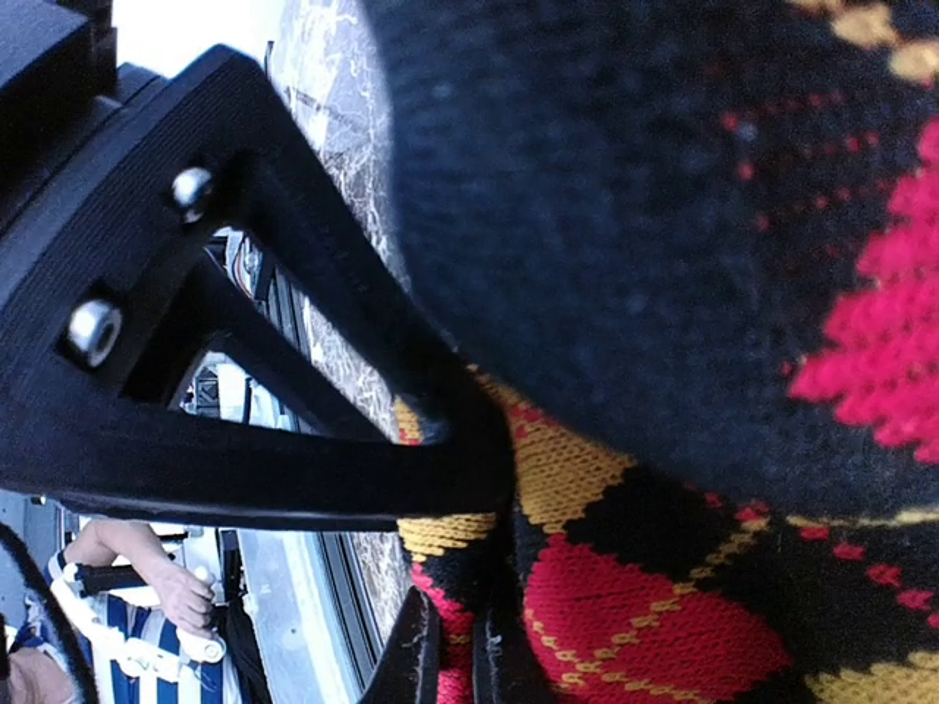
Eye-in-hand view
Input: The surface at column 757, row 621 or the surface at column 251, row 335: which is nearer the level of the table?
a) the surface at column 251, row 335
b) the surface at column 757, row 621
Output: b
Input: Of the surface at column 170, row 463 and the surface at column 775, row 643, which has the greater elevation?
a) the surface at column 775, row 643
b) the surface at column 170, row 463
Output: b
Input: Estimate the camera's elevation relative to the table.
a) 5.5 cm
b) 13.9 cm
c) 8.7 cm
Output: a
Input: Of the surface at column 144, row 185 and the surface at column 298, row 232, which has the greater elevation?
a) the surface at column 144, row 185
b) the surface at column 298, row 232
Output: a
